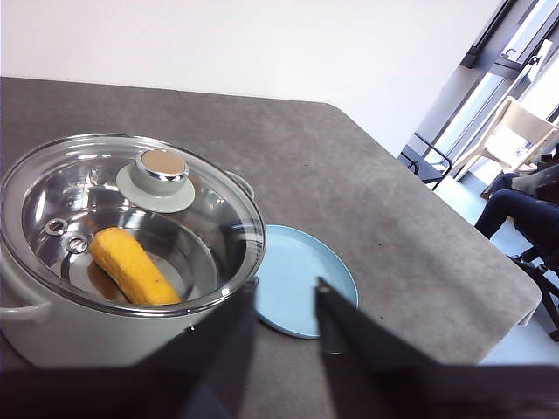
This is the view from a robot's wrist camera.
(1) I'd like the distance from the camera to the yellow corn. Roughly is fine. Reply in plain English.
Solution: About 390 millimeters.
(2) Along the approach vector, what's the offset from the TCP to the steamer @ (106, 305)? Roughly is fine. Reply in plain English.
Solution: Still 134 millimeters.
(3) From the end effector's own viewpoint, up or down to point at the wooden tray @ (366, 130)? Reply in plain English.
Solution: I don't see a wooden tray.
